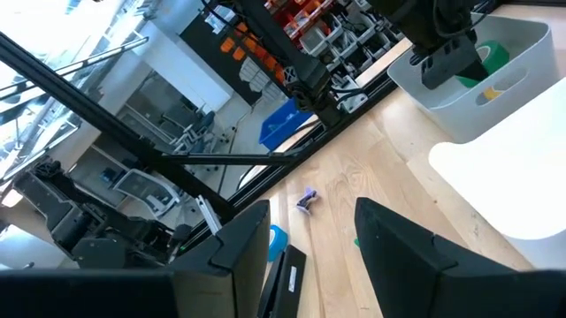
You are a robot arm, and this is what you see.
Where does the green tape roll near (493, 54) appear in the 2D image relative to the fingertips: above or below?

In the 2D image, the green tape roll near (493, 54) is above the fingertips.

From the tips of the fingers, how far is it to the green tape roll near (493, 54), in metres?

It measures 0.409m.

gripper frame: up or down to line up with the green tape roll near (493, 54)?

It's up.

